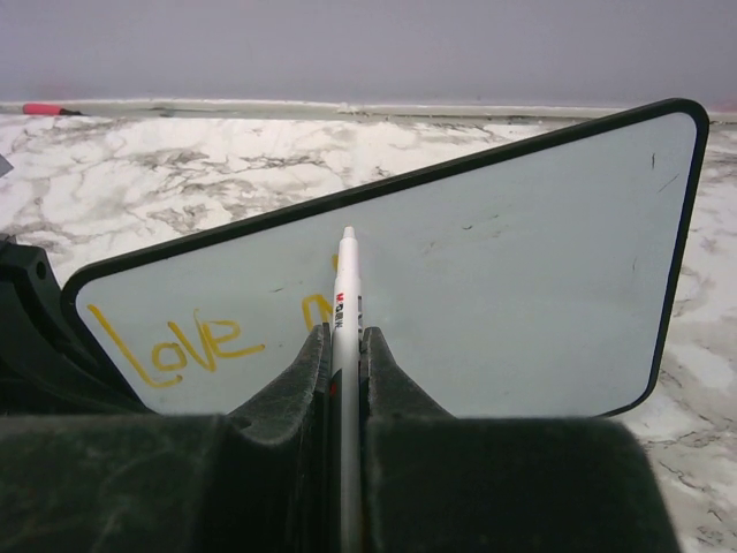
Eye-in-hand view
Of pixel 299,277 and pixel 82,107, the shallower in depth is pixel 299,277.
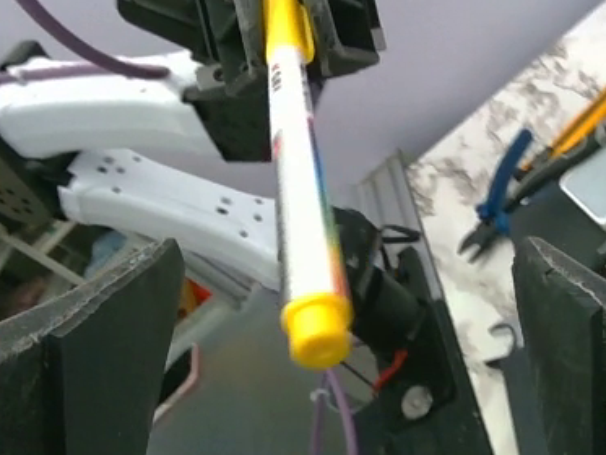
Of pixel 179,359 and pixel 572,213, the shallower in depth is pixel 572,213.
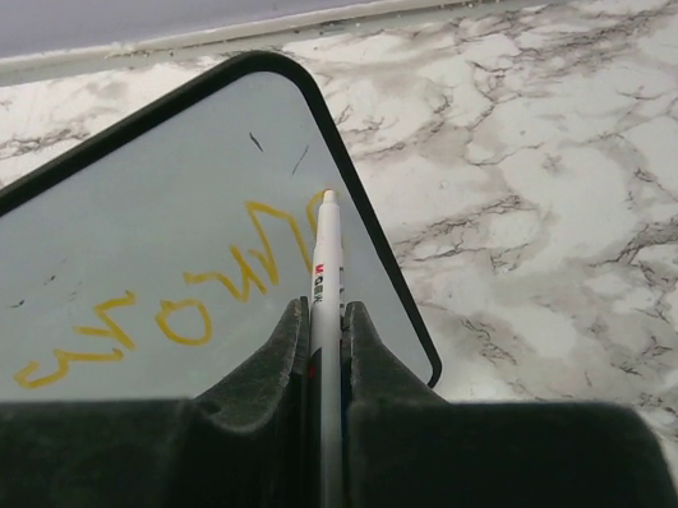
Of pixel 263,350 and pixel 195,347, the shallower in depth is pixel 263,350.
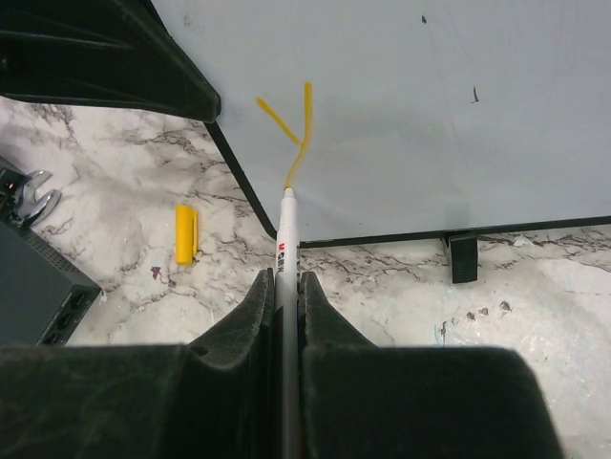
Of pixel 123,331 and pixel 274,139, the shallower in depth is pixel 274,139.
